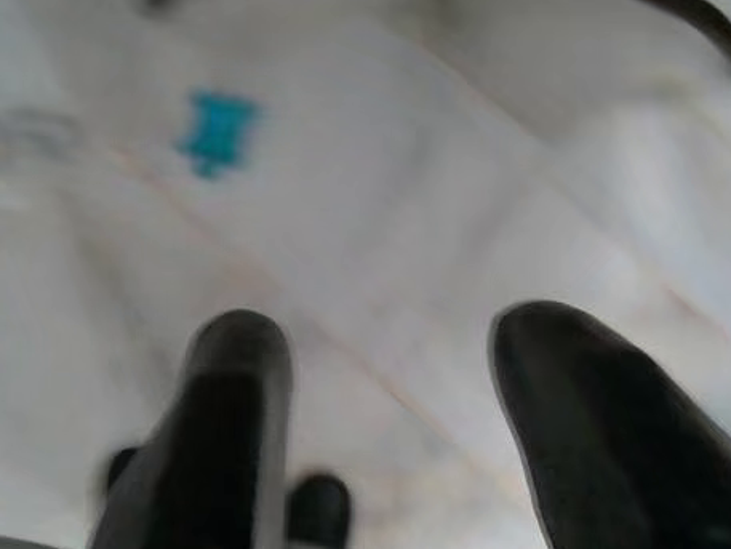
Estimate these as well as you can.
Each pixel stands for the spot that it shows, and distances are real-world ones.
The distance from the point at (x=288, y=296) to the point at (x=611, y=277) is 0.318 m.
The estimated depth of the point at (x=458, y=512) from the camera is 0.618 m.
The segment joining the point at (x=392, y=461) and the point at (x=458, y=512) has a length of 0.078 m.
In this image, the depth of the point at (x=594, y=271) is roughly 0.657 m.
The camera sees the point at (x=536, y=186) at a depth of 0.677 m.
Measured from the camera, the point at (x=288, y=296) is 0.655 m away.
